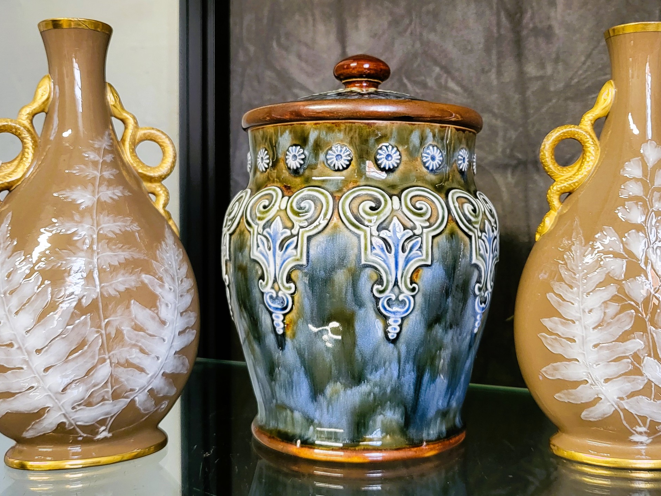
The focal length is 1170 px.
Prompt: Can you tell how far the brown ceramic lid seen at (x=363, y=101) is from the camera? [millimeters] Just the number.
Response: 504

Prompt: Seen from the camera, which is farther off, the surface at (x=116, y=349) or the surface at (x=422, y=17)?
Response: surface at (x=422, y=17)

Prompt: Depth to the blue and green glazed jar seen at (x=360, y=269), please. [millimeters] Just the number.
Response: 491

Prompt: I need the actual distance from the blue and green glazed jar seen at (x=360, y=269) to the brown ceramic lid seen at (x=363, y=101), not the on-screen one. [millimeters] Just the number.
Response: 73

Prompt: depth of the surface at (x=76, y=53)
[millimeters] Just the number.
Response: 515

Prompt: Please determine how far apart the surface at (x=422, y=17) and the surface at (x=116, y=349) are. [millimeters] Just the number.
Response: 258

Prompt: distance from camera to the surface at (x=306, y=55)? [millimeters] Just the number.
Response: 668

